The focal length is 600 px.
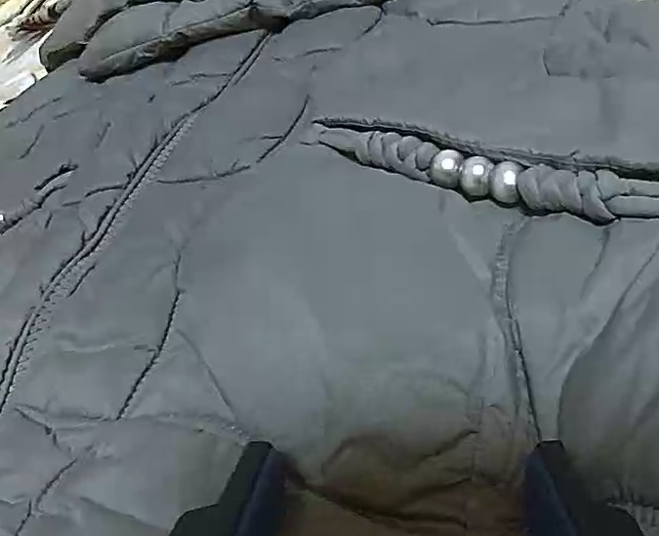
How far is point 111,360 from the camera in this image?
0.155m

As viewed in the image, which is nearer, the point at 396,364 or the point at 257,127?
the point at 396,364

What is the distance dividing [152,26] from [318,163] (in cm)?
20.0

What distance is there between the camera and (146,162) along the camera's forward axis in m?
0.238

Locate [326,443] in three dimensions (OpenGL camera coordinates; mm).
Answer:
(-1, -37, -124)

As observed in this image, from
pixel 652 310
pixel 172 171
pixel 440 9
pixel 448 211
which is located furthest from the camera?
pixel 440 9

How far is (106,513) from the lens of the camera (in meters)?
0.120

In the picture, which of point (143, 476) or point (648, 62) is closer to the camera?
point (143, 476)

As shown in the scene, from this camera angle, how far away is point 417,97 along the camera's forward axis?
0.667 feet

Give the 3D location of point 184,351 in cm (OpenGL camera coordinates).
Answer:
(-3.7, -2.1, -14.8)

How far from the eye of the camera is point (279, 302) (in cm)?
15.1

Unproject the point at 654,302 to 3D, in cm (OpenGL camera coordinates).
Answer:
(6.8, -0.7, -11.3)

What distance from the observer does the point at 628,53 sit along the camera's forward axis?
181 mm

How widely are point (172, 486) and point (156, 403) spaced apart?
1.06 inches

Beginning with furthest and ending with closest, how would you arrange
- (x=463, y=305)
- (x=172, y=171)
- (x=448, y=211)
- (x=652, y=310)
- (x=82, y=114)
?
(x=82, y=114)
(x=172, y=171)
(x=448, y=211)
(x=463, y=305)
(x=652, y=310)

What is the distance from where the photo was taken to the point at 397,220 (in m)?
0.163

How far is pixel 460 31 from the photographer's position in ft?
0.768

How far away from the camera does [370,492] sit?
0.115 m

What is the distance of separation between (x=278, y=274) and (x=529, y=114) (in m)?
0.089

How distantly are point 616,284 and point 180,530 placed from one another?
102mm

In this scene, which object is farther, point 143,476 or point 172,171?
point 172,171

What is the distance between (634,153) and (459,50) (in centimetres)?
10.0

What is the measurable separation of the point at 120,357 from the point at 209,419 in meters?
0.037
